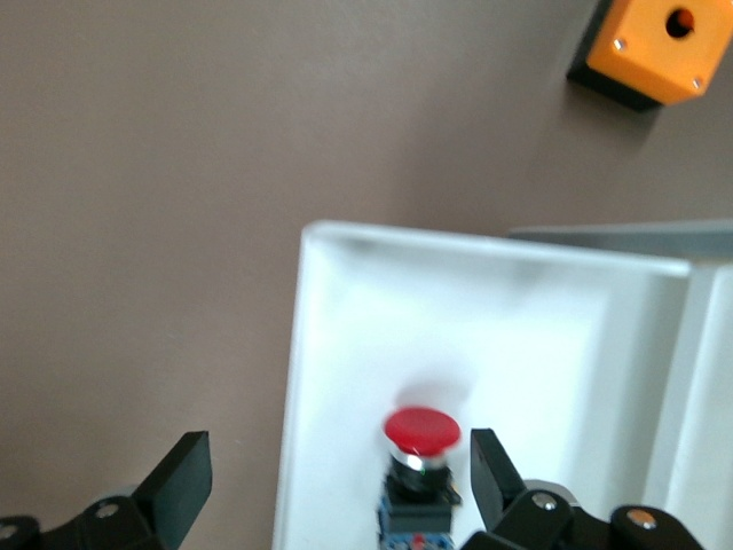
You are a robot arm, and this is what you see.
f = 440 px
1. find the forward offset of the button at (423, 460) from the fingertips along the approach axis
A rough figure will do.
~4 cm
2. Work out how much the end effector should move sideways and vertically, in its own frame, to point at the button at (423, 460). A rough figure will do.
right: 4 cm and down: 3 cm
